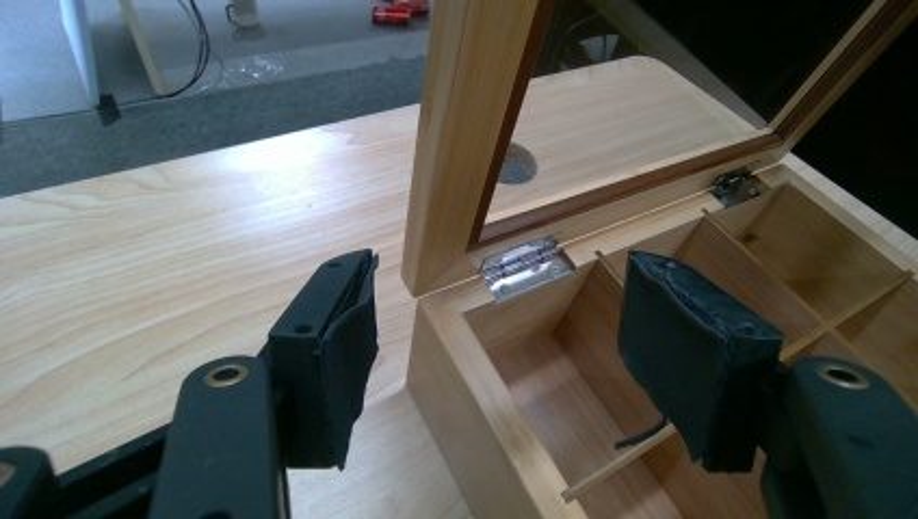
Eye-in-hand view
Q1. Can the hand, opened 3.3 cm, get around the hinge? Reply YES or NO.
A1. YES

